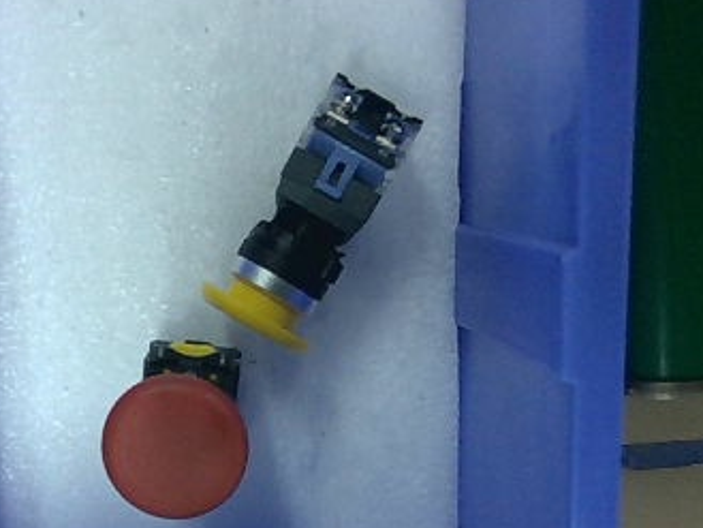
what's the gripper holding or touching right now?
no gripper is visible in the photo, so i can't see it holding or touching anything.
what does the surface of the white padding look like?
it looks like slightly grainy, speckled foam.
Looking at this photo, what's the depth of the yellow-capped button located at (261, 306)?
28.9 cm.
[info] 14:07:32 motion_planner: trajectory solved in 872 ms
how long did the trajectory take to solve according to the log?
872 ms
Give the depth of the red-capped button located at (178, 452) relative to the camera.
24.7 cm.
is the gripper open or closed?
can't tell, since the gripper isn't visible in this photo.
